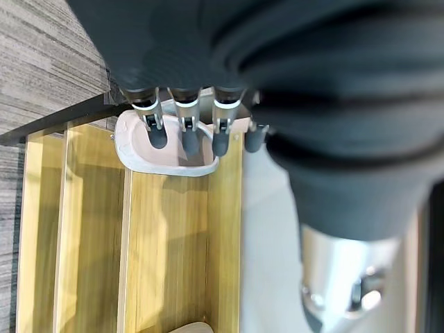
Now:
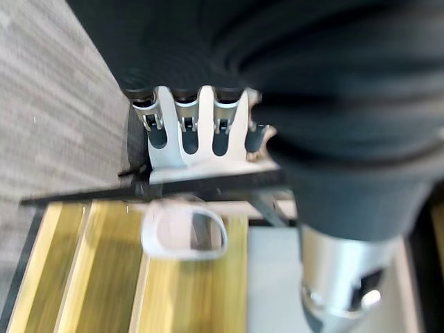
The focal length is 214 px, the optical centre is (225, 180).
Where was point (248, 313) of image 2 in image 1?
[246, 226]
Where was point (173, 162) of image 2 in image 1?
hidden
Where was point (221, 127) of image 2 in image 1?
on the gripper
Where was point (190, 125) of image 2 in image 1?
on the gripper
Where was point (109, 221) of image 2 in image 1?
[91, 147]
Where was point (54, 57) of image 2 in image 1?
out of view
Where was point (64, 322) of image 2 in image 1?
[65, 244]
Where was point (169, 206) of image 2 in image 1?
hidden
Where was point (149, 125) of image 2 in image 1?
on the gripper
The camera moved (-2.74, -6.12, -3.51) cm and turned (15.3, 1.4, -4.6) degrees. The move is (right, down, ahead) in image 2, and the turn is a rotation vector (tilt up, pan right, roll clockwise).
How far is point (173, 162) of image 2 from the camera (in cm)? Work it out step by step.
Same point in image 1: hidden, so can't triangulate
Depth ≈ 71.6 cm
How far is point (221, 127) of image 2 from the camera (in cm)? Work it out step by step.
Same point in image 1: it moves with the camera, so can't triangulate
Depth ≈ 15.7 cm
